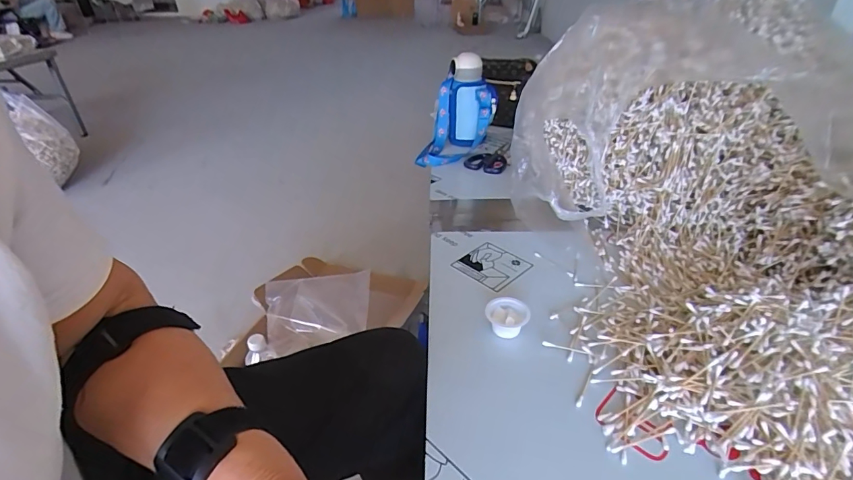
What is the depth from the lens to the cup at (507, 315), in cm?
54.4
